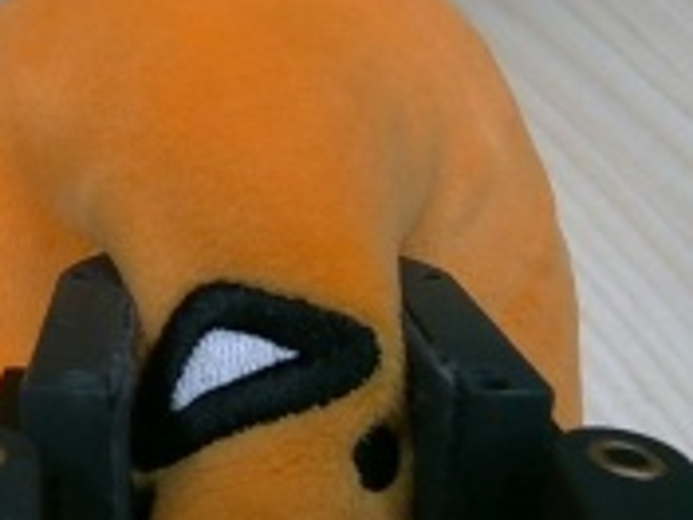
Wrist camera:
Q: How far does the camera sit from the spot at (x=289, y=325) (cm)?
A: 8.3 cm.
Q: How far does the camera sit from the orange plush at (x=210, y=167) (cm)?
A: 8.6 cm.
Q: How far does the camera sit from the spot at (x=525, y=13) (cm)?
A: 26.3 cm.
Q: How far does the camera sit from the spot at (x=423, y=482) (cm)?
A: 8.4 cm.
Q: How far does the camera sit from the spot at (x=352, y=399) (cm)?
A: 8.3 cm.
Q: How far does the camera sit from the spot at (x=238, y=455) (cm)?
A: 8.1 cm.
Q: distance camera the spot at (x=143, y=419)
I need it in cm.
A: 8.1 cm.
